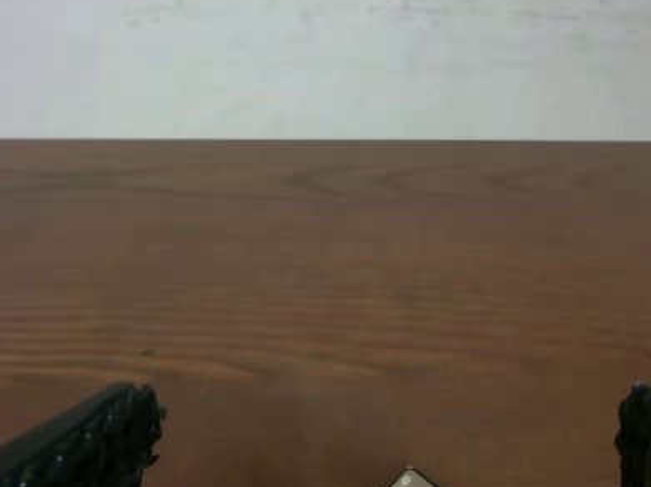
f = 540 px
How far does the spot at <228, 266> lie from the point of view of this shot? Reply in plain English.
The estimated depth of the spot at <228, 266> from the camera is 16.6 in.
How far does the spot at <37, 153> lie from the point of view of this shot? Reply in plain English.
The estimated depth of the spot at <37, 153> from the camera is 23.6 in.
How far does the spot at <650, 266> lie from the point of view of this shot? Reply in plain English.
The estimated depth of the spot at <650, 266> from the camera is 15.8 in.
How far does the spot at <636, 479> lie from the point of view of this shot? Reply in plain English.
The estimated depth of the spot at <636, 479> from the camera is 3.4 in.
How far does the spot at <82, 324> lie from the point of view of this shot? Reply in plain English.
The estimated depth of the spot at <82, 324> from the camera is 14.7 in.
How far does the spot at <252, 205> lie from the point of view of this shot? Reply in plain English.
The estimated depth of the spot at <252, 205> from the camera is 19.6 in.
